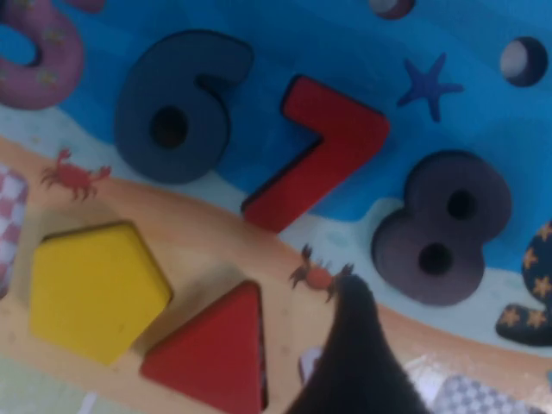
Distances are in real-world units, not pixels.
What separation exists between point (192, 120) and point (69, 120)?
0.034 metres

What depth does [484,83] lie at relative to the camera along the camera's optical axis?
0.437ft

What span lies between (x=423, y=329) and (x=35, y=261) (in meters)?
0.106

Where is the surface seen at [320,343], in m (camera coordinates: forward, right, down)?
(0.145, 0.014, 0.036)

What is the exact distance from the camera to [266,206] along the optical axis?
5.37 inches

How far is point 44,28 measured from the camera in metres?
0.133

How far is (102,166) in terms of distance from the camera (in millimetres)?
138

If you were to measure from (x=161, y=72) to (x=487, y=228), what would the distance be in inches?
3.62

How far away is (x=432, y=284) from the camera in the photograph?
13.9 cm

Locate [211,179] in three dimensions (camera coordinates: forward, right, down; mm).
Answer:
(138, -15, -9)

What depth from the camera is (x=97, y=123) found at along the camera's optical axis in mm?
137

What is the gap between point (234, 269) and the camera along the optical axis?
0.466ft

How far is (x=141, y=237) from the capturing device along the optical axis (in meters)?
0.139

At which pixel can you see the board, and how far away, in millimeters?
(483,96), 134 millimeters

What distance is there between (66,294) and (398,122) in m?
0.097
